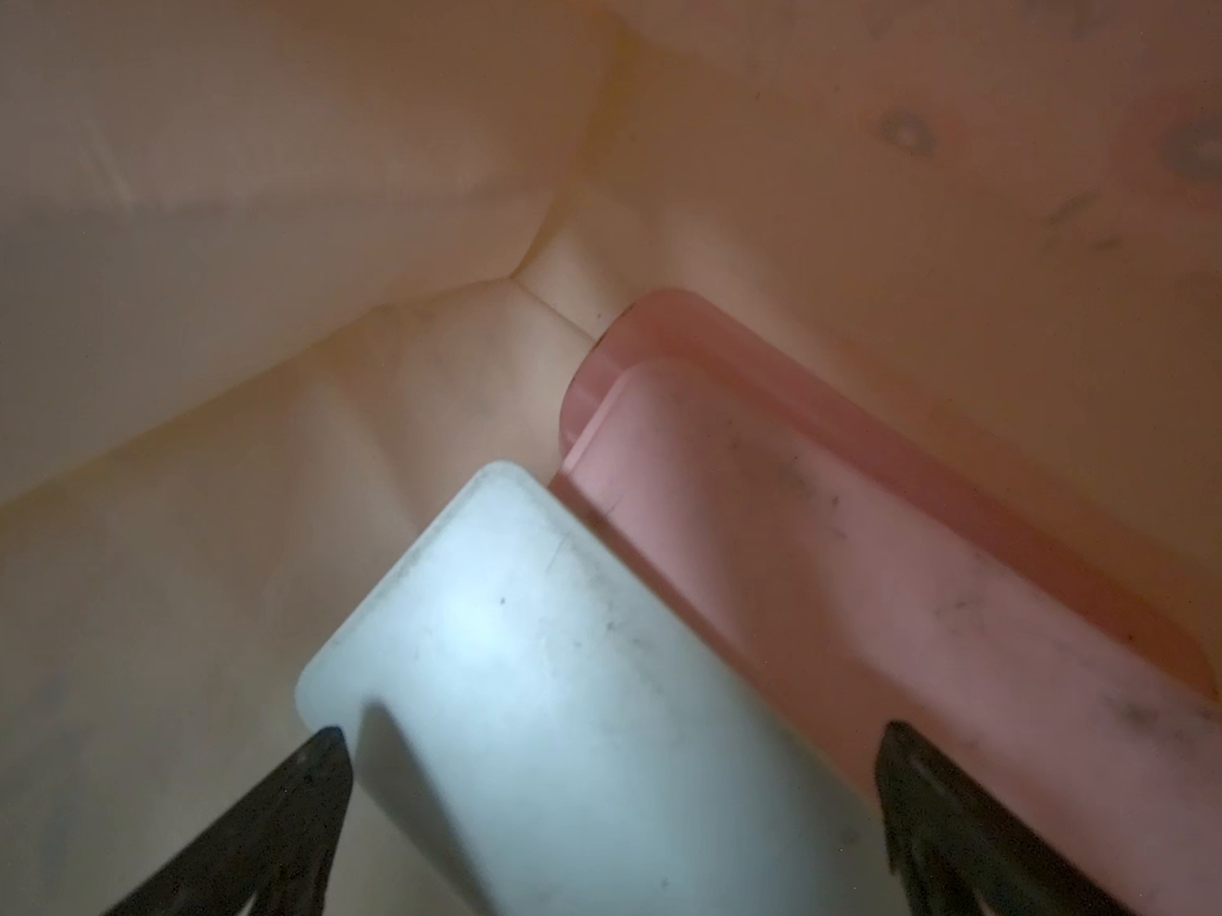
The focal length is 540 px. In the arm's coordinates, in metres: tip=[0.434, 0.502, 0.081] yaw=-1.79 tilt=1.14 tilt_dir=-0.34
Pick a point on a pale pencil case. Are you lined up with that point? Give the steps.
Pale pencil case: pixel (578, 693)
Going straight down, the gripper lands at: (592, 777)
Error right in the picture ≈ -0.005 m
Error up in the picture ≈ 0.013 m
Picture right, in the arm's axes = (cos(yaw), sin(yaw)) = (cos(-1.79), sin(-1.79)) = (-0.217, -0.976)
Picture up, in the arm's axes = (-sin(yaw), cos(yaw)) = (0.976, -0.217)
Move = error right × picture right + error up × picture up = -0.005 × (-0.217, -0.976) + 0.013 × (0.976, -0.217) = (0.014, 0.002) m
New position = tip + move = (0.434, 0.502) + (0.014, 0.002) = (0.448, 0.504) m
Distance to move = √(0.014² + 0.002²) = 0.014 m
Lined up (within 0.02 m)? 0.014 < 0.02, so yes
